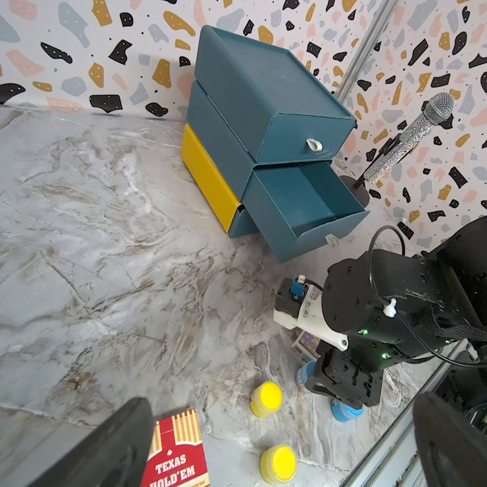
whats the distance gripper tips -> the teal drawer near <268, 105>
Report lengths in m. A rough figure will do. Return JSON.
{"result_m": 0.33}
